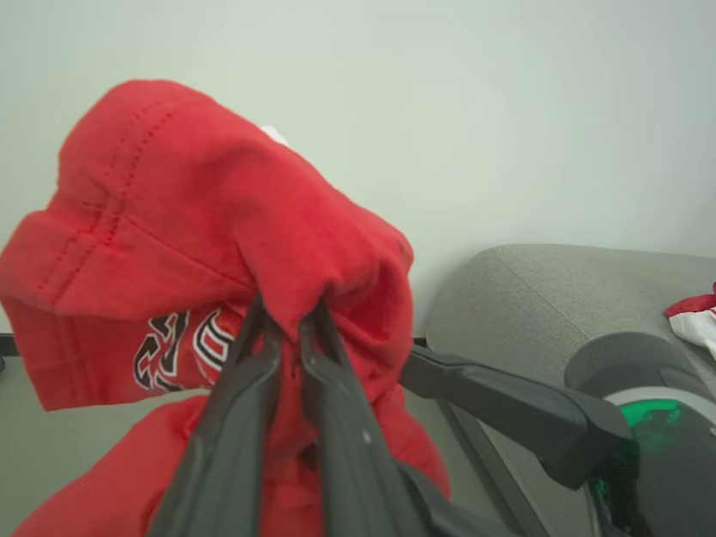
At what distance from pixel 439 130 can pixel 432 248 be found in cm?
22.6

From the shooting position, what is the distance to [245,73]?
0.568 m

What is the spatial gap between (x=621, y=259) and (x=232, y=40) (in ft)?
2.422

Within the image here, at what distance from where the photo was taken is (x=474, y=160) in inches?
29.97

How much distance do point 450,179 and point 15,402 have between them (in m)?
0.831

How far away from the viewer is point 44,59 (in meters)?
0.474

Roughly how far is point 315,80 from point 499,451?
0.615 metres

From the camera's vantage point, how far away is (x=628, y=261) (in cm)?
81.0

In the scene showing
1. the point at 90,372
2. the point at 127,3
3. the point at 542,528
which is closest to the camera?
the point at 90,372

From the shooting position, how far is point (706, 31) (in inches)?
29.75

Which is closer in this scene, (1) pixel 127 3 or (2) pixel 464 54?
(1) pixel 127 3

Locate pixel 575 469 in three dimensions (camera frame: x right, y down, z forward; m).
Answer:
(0.067, 0.062, 0.136)

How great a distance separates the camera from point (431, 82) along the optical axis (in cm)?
66.0

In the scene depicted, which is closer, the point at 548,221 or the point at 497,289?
the point at 497,289

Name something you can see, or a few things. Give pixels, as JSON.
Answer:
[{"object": "red jersey", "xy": [160, 243]}]

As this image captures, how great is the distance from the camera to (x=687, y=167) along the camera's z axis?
3.002 ft

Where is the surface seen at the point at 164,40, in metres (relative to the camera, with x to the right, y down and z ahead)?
(-0.245, -0.295, 0.513)

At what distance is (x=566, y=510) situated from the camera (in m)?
0.554
